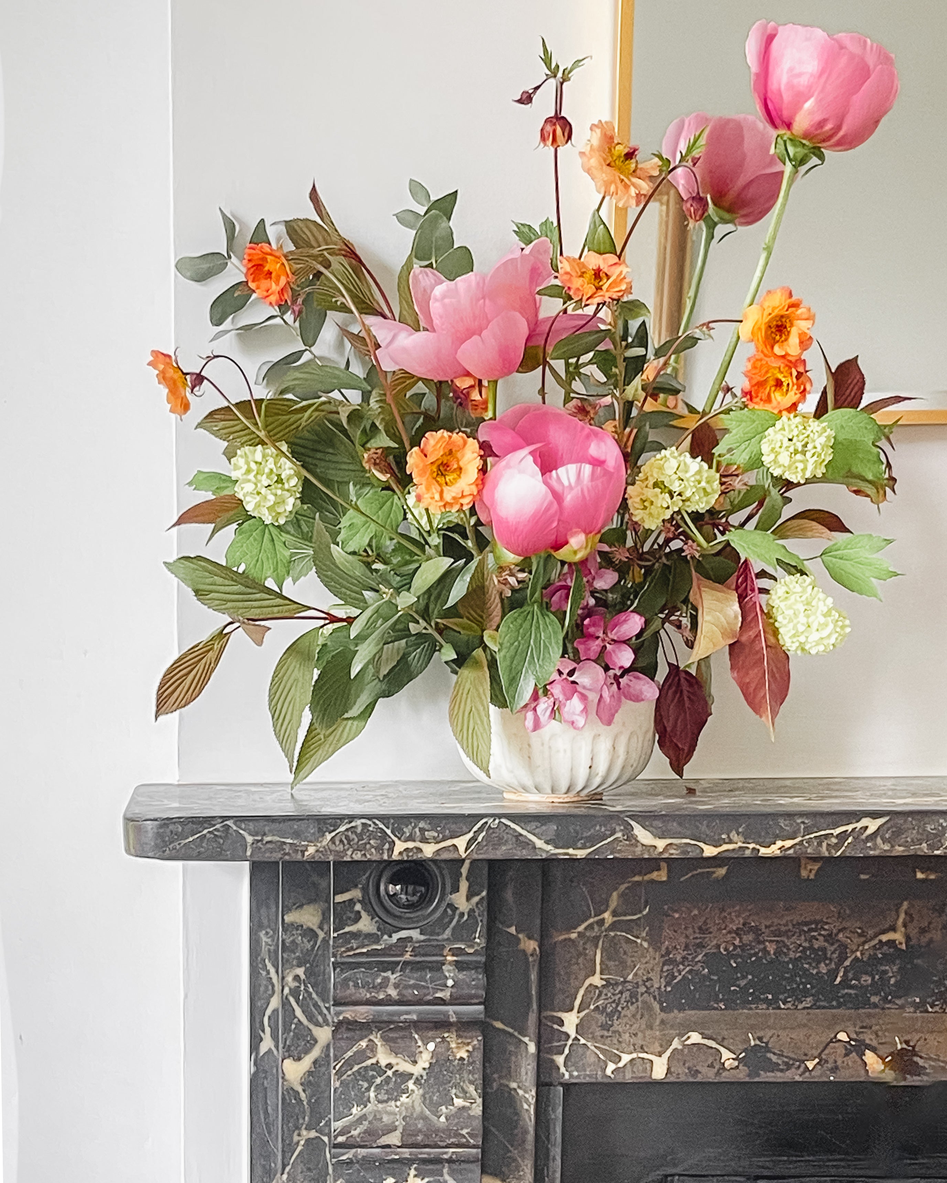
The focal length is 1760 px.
Give an estimate of the overall length of the bronze-red leaf @ (758, 653). (Unit: m) Tell me briefly.

Estimated 0.13 metres.

Give an estimate of the overall length of the white ceramic bowl @ (567, 755). (Unit: m) Tell me briefly.

Estimated 0.14 metres.

Give an estimate of the overall length of the pink peony bloom @ (475, 321). (Unit: m) Tell me briefly.

Estimated 0.15 metres.

